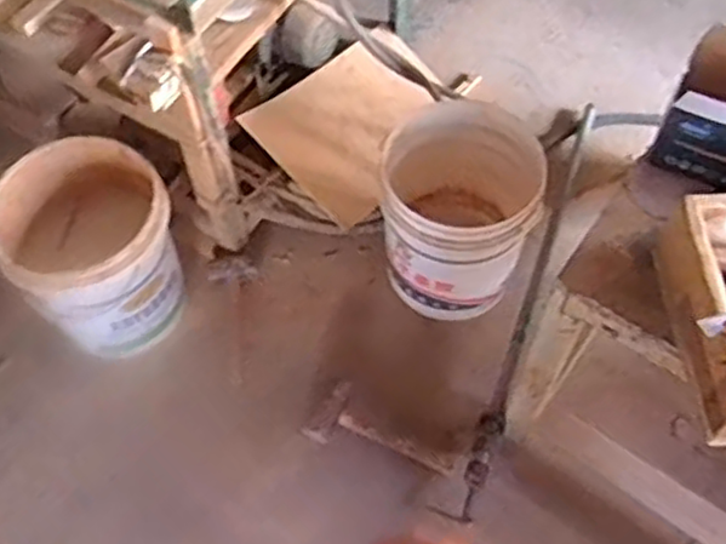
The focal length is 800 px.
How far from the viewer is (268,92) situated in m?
1.913

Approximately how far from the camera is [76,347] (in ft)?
5.153

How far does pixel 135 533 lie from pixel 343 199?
78.3cm

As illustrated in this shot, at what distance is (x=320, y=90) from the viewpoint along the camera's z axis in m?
1.878

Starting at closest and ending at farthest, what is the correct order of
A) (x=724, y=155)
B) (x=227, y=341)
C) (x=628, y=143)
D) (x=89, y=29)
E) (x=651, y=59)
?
(x=724, y=155) → (x=89, y=29) → (x=227, y=341) → (x=628, y=143) → (x=651, y=59)

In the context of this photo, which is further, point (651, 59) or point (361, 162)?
point (651, 59)

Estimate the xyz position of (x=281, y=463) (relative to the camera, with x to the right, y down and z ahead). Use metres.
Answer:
(-0.160, 0.373, 1.582)

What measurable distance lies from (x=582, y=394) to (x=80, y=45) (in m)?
1.174

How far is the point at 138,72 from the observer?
119.2 cm

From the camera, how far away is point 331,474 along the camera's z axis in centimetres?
158.5

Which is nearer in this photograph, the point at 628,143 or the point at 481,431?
the point at 481,431

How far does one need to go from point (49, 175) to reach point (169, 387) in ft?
1.487

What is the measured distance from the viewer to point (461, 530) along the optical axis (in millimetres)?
1529

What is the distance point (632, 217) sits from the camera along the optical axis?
3.620 feet

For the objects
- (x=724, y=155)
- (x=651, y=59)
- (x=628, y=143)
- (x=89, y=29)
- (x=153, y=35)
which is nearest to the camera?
(x=724, y=155)

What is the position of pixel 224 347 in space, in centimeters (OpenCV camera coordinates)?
(-27.9, 15.0, 161.3)

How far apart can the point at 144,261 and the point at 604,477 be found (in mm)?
891

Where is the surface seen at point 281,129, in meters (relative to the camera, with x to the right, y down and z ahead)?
(-0.177, -0.310, 1.723)

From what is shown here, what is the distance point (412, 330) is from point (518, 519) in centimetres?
41.9

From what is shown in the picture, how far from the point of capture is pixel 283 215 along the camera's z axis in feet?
5.585

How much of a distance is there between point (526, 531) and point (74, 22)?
1.276 m

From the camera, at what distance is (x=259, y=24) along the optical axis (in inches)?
63.44

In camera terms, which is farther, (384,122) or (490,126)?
(384,122)
